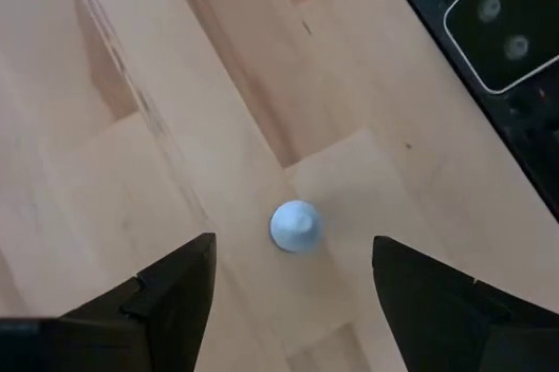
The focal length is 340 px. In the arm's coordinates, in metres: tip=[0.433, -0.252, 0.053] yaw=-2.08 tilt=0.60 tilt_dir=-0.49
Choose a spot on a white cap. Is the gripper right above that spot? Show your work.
White cap: pixel (296, 224)
Going straight down, the gripper lands at: (295, 260)
Error right in the image ≈ -0.002 m
Error up in the image ≈ 0.008 m
Image right, in the arm's axes = (cos(yaw), sin(yaw)) = (cos(-2.08), sin(-2.08)) = (-0.487, -0.873)
Image up, in the arm's axes = (-sin(yaw), cos(yaw)) = (0.873, -0.487)
Move = error right × image right + error up × image up = -0.002 × (-0.487, -0.873) + 0.008 × (0.873, -0.487) = (0.008, -0.002) m
New position = tip + move = (0.433, -0.252) + (0.008, -0.002) = (0.441, -0.254) m
Length of the move = √(0.008² + (-0.002)²) = 0.008 m
Lined up (within 0.02 m)? 0.008 < 0.02, so yes
